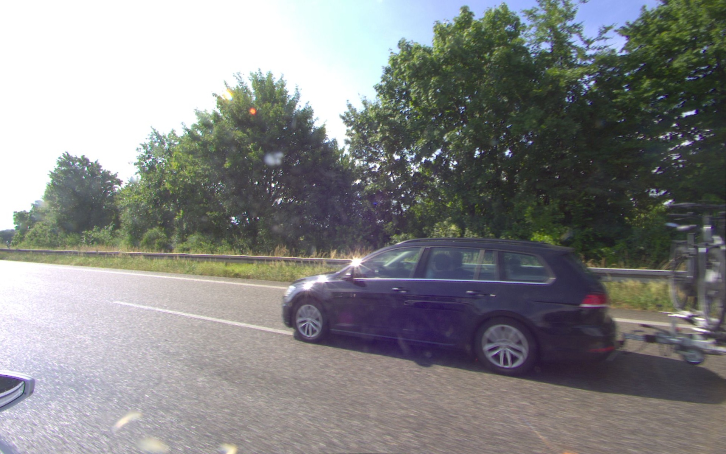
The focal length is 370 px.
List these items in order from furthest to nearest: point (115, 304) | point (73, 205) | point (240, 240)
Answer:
point (73, 205), point (240, 240), point (115, 304)

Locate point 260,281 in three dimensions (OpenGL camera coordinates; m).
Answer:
(-3.51, -1.57, -12.65)

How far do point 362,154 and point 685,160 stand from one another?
1096 centimetres

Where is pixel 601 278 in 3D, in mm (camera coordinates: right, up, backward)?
(2416, -437, -3768)

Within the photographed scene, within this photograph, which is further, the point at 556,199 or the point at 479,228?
the point at 479,228

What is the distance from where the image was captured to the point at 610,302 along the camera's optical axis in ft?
11.9

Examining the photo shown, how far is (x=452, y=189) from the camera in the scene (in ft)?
46.8

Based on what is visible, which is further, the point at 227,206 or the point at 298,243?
the point at 227,206

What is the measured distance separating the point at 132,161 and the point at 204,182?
7.79m

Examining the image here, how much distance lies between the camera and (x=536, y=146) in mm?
11791

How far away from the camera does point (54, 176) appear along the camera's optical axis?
31.9 m

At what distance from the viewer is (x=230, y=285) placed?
1182 centimetres

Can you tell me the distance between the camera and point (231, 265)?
1534 centimetres

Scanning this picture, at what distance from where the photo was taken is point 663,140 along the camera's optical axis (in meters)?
12.5

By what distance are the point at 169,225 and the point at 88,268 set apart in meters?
8.08

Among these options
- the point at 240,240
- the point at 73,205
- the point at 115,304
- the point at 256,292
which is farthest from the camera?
the point at 73,205

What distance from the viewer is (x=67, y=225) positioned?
107 ft

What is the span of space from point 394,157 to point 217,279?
9.59 m

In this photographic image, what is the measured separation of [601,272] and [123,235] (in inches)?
1115

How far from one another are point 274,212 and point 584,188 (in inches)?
565

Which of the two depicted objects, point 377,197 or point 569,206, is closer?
point 569,206

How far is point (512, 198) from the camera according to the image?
43.4ft

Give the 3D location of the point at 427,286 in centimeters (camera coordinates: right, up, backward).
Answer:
(75, -60, -440)
